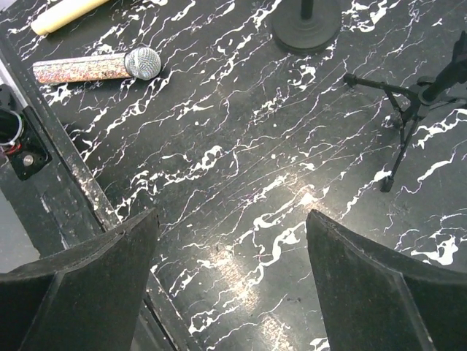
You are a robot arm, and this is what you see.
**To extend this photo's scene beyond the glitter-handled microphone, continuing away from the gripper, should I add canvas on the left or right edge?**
left

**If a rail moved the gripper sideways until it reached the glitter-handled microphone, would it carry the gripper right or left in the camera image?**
left

